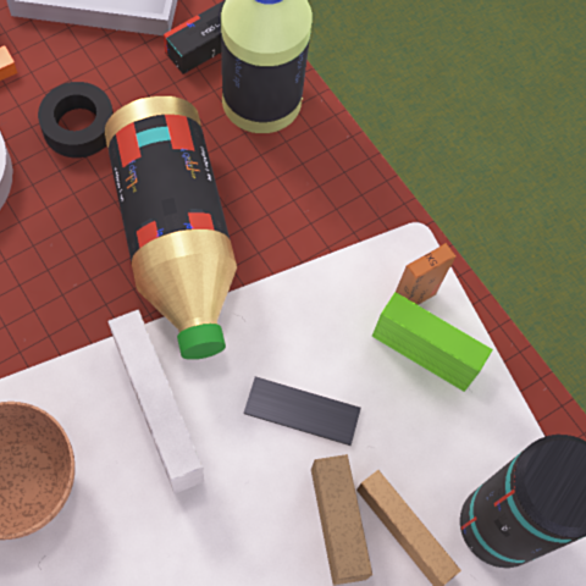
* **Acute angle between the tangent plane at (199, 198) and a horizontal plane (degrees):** 33°
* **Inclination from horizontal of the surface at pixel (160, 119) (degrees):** 8°
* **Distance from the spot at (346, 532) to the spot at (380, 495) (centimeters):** 3.4 centimetres
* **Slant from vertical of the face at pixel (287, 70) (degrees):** 0°
